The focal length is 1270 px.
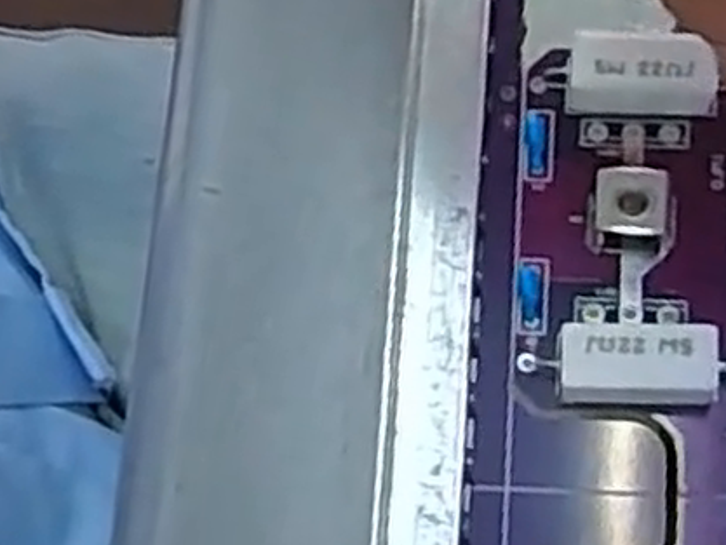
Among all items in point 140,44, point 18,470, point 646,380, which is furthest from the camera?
point 140,44

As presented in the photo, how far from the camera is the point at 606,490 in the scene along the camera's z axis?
0.583 ft

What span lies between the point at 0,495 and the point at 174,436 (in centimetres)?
14.0

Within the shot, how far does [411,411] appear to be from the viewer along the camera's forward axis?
0.178 meters

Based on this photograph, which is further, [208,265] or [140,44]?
[140,44]

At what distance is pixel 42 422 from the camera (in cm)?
32.5

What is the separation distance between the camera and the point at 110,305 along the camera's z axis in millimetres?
358

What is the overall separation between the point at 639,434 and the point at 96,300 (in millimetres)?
212

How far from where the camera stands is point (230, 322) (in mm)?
182

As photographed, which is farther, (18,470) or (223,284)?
(18,470)

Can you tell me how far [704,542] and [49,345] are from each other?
0.207 meters

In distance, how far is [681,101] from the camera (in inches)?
7.40

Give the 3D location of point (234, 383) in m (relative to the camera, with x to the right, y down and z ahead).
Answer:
(-0.018, 0.015, 0.178)

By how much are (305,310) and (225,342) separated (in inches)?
0.47

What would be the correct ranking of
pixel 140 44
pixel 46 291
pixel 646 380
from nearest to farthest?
1. pixel 646 380
2. pixel 46 291
3. pixel 140 44

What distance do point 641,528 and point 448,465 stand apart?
0.094ft

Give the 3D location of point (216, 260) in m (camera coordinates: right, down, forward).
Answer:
(-0.021, -0.002, 0.185)

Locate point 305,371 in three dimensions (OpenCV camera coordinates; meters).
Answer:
(-0.008, 0.014, 0.177)

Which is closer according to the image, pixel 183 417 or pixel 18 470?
pixel 183 417

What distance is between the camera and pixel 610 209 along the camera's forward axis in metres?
0.181

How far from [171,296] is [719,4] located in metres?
0.086

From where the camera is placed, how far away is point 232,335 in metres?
0.181

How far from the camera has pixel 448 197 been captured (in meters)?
0.188
